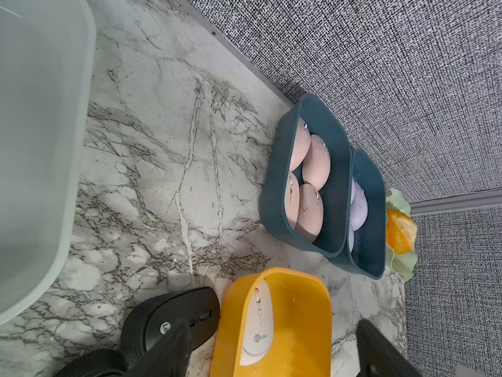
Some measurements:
**Question:** If the black mouse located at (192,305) slid a bit rightward in the camera's view, would the room between it and the gripper become smaller or larger?
A. smaller
B. larger
**Answer:** A. smaller

**Question:** Would a gripper starting at the left edge of the image have more or less risk of hitting the translucent white tub located at (19,47) than one at the right edge?
A. more
B. less
**Answer:** A. more

**Question:** Hand placement for shoving the black mouse toward the gripper: left or right side of it, from the camera's view?
A. left
B. right
**Answer:** A. left

